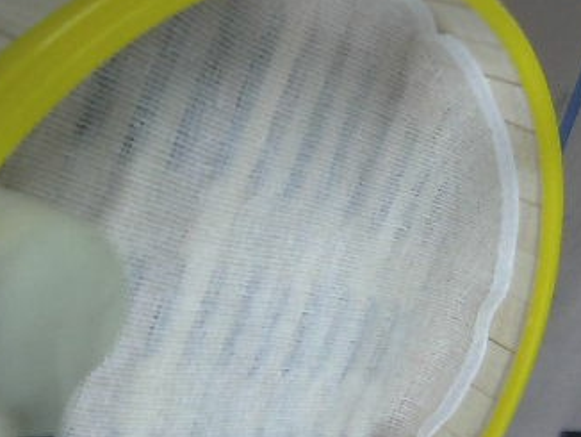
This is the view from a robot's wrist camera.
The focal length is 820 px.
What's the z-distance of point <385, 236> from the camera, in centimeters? That's 26.6 cm.
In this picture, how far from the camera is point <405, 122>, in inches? I'd say 9.8 in.
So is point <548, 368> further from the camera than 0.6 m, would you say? no
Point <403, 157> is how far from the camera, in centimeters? 25.6 cm from the camera.
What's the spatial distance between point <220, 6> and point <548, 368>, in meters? approx 0.314 m
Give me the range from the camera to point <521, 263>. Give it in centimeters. It's roughly 27.1 cm from the lens.
